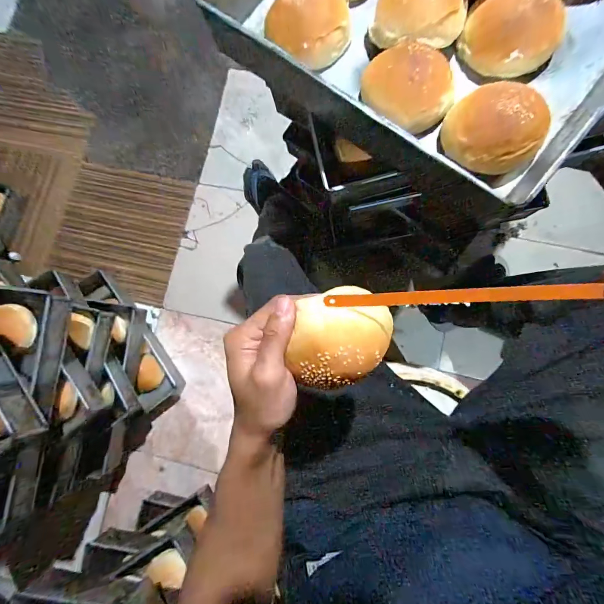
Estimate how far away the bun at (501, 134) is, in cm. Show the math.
Opposite edges: (439, 129), (549, 129)
True span ≈ 11.1 cm
Span in the image = 549 − 439 = 110 px
Focal length ≈ 320 px
Depth = focal length × true span ÷ span in the image = 320 × 11.1 ÷ 110 = 32.3 cm
